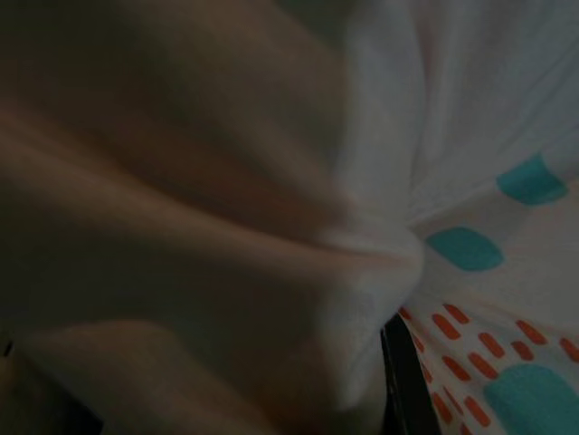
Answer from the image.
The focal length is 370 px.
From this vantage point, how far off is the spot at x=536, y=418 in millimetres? 95 millimeters
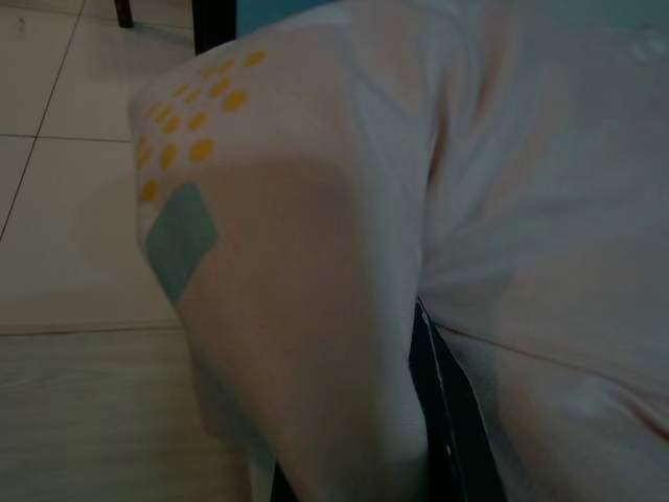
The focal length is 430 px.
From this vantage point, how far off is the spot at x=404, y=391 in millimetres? 67 millimeters
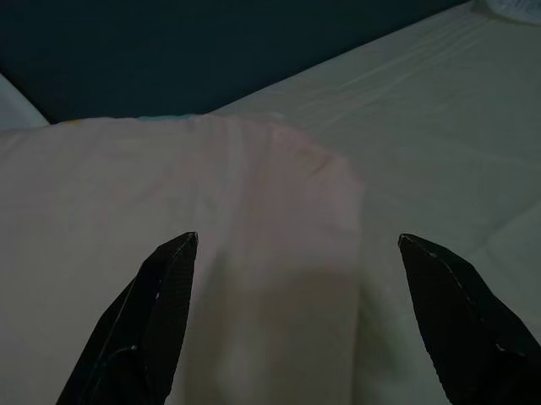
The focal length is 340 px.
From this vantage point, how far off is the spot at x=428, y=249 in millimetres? 96 millimeters
